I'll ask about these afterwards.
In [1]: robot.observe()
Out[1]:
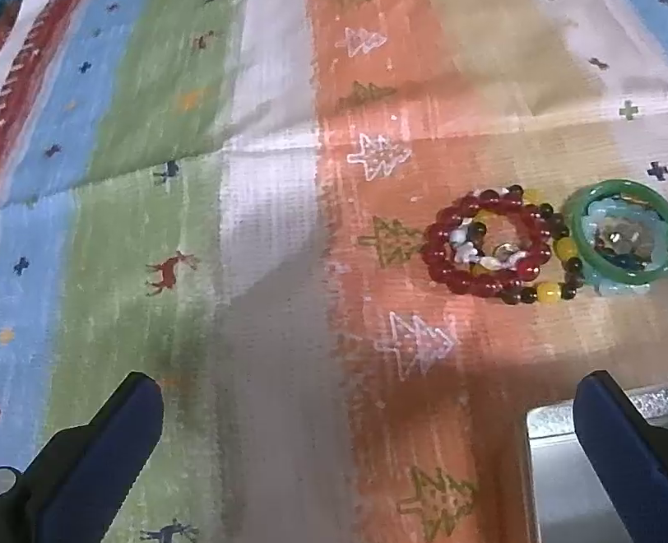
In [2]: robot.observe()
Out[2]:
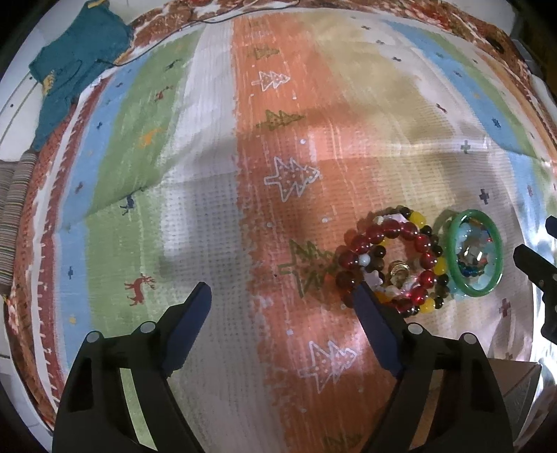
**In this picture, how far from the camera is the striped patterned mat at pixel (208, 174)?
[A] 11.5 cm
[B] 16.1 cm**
B

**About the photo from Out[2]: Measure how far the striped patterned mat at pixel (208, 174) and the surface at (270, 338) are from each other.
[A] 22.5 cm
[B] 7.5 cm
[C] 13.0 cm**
C

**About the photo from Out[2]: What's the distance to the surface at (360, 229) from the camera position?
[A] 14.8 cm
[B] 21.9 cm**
A

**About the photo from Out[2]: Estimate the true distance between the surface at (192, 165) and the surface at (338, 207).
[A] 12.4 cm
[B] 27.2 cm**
A

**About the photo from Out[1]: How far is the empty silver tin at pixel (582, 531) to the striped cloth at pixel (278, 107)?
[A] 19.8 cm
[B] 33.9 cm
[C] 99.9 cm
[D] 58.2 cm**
B

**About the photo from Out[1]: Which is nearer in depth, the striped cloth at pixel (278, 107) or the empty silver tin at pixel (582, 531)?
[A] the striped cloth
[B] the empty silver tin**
B

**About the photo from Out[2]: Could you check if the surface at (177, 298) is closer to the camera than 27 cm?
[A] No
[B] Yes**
B

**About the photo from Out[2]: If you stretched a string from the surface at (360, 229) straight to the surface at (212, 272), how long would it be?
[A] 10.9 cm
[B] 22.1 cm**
A

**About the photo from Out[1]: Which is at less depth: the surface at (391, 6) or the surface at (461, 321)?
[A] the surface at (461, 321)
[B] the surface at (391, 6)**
A

